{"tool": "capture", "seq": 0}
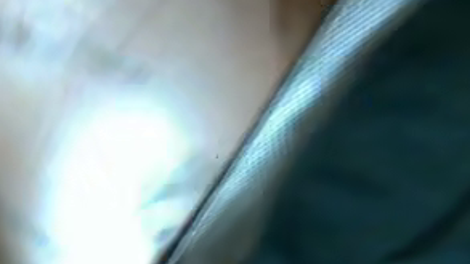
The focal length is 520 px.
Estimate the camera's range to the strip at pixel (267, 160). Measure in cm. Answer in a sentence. I'd say 14.7 cm.
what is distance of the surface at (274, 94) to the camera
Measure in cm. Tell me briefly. Maybe 13.9 cm.
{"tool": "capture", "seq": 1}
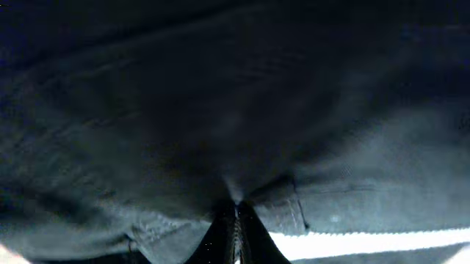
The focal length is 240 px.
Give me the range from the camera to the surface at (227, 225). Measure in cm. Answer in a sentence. That's 7.4 cm.
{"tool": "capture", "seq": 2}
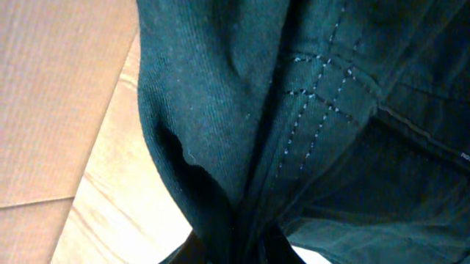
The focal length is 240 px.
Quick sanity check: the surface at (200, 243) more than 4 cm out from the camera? yes
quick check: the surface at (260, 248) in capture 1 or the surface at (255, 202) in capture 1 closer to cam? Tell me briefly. the surface at (260, 248) in capture 1
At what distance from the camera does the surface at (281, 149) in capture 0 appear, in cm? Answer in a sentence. Its depth is about 14.5 cm.
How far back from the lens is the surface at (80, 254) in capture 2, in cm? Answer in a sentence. It's about 42.3 cm away.
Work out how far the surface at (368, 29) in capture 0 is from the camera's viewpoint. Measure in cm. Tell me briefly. About 12.9 cm.
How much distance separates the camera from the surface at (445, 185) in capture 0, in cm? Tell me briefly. 15.2 cm.
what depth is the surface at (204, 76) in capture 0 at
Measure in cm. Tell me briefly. 13.6 cm or so.
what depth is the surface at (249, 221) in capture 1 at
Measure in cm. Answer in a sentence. The camera is 7.5 cm from the surface at (249, 221) in capture 1.
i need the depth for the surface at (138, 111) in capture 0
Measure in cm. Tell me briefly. Approximately 14.0 cm.
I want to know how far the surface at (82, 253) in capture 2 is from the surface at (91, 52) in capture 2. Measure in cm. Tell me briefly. Estimated: 35.0 cm.
